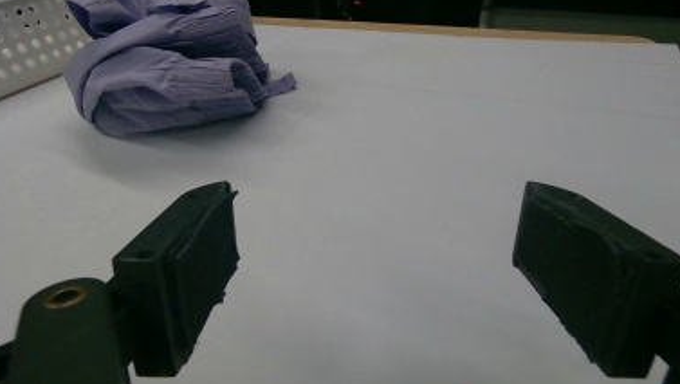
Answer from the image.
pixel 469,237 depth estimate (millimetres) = 198
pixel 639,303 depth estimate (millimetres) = 66
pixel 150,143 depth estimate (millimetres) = 300
